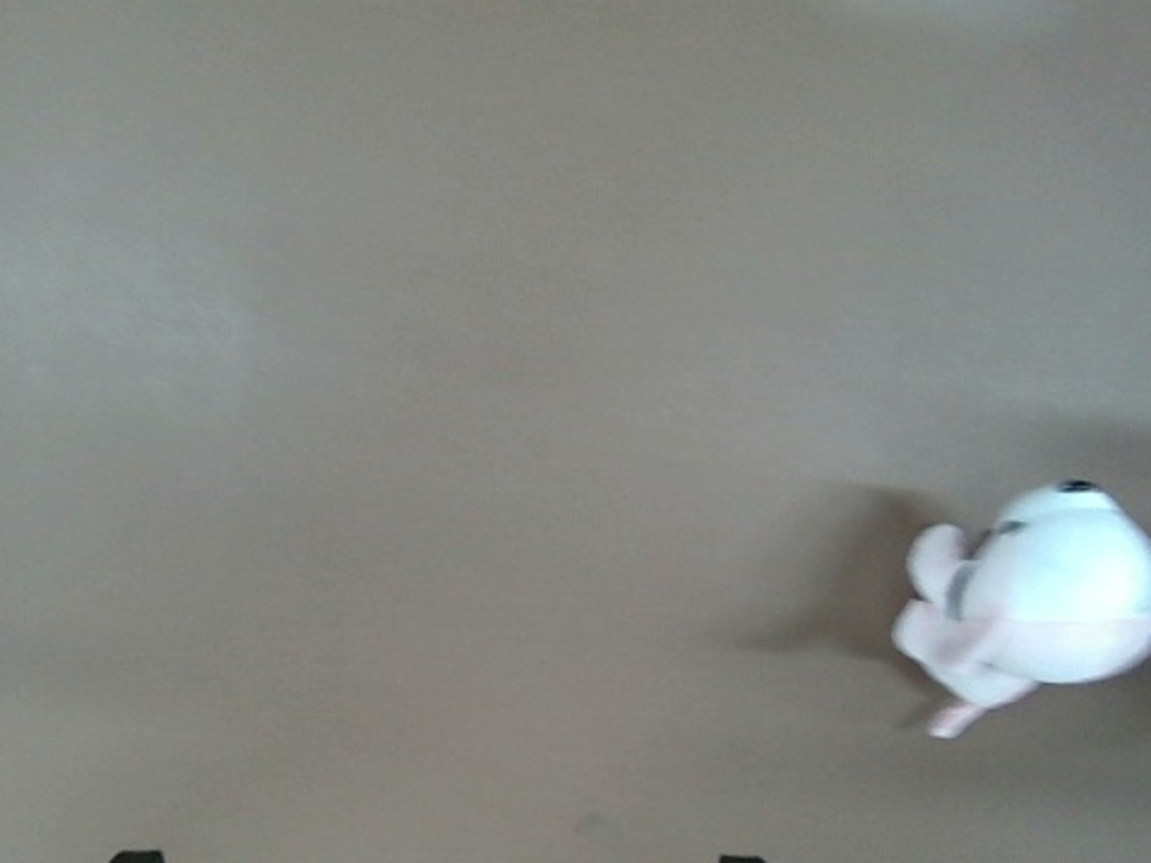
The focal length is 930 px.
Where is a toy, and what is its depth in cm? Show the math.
Pixel: (1065, 597)
Opposite edges: (1020, 496), (1090, 678)
Apparent size = sqrt((1090 - 1020)^2 + (678 - 496)^2) = 195 px
Physical size: about 10.7 cm
Depth = focal length * physical size / apparent size = 930 * 10.7 / 195 = 51.0 cm
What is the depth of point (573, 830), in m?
0.68
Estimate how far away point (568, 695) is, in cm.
66.2
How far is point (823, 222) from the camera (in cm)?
62.3
